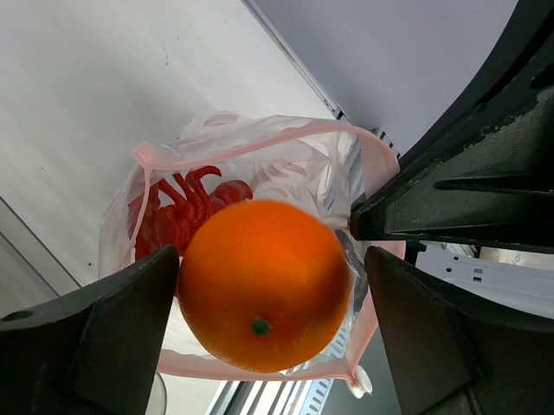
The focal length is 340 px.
Q1. What is the distance between the camera and point 41,24?
A. 65.2 cm
B. 34.0 cm
A1. B

Q2. Say whether point 447,76 sits closer to the lens than point 417,118 does.
A. Yes
B. No
A2. A

Q3. Distance of point 41,24 relative to point 447,76?
A. 91.4 cm
B. 54.1 cm
A3. B

Q4. Which is at less depth: point 303,401 or point 21,47?
A. point 303,401
B. point 21,47
A4. B

